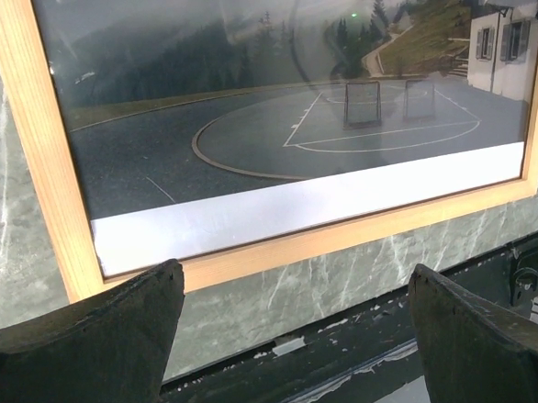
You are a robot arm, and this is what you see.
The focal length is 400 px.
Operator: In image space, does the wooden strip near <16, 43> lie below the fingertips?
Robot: No.
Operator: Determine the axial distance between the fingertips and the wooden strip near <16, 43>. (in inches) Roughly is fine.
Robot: 4 in.
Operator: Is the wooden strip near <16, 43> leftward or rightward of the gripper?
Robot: Left.
